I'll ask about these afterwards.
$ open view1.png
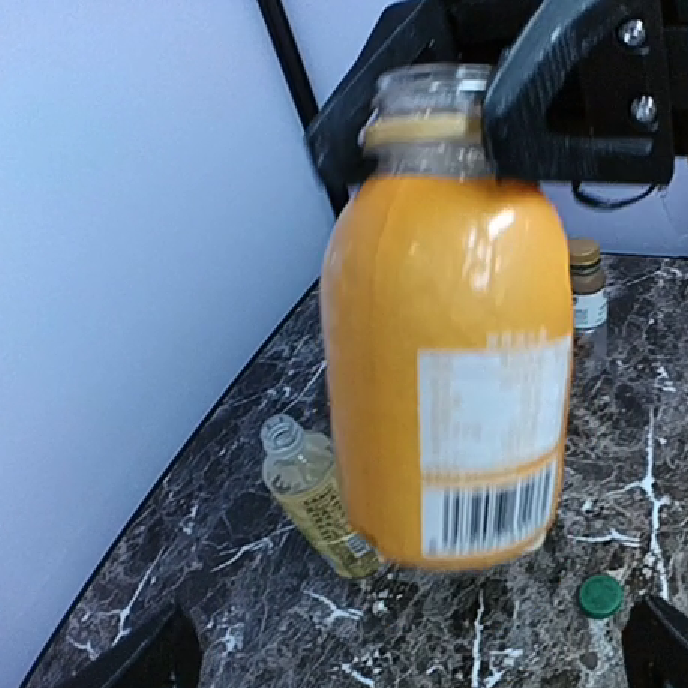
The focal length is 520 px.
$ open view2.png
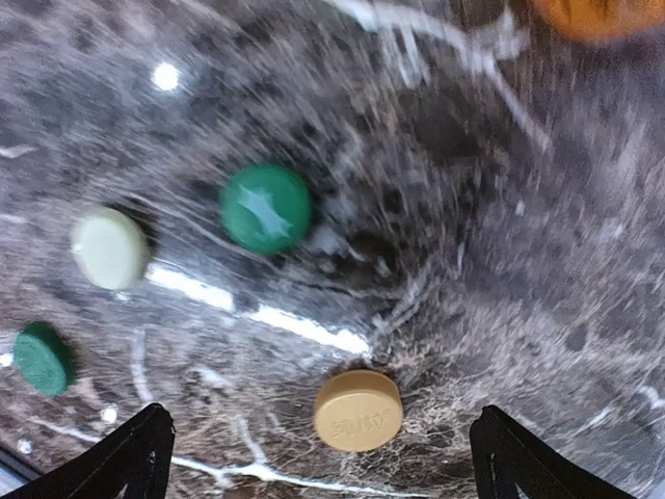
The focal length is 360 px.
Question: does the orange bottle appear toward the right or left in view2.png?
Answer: right

